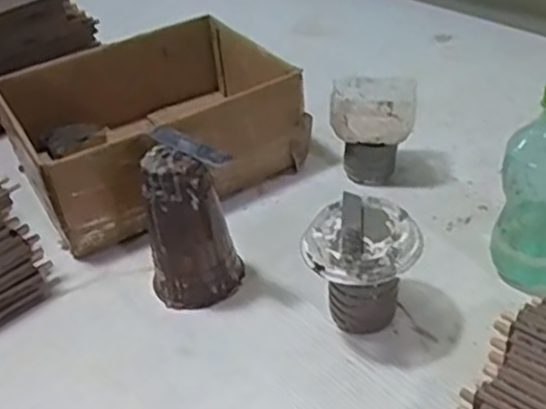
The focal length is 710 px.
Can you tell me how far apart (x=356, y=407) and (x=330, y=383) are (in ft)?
0.109

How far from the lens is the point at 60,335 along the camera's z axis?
0.707 meters

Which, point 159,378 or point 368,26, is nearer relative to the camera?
point 159,378

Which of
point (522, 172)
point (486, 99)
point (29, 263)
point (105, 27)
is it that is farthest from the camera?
point (105, 27)

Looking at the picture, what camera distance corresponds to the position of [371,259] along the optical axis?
1.968ft

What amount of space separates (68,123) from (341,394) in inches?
21.56

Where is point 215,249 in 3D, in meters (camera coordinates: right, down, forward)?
(-0.057, 0.044, 0.694)

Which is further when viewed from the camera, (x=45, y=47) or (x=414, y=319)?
(x=45, y=47)

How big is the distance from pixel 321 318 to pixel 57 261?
30.1 centimetres

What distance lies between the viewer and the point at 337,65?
1169 mm

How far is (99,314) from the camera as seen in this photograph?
72.7 cm

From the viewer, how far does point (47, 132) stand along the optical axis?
0.940m

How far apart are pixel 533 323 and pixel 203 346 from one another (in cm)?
30.4

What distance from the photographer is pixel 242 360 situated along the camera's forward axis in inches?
26.07

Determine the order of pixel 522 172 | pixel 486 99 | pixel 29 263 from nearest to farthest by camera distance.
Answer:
1. pixel 522 172
2. pixel 29 263
3. pixel 486 99

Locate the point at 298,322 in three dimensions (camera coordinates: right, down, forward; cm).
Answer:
(2.5, 11.5, 68.9)

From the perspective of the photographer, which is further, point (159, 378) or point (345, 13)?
point (345, 13)

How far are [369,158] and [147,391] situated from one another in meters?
0.380

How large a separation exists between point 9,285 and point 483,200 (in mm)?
526

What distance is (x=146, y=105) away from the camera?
3.289 feet

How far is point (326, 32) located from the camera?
3.954 feet

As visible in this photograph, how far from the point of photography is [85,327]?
0.714 m

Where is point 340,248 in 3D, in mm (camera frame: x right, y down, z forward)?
(59, 38, 609)
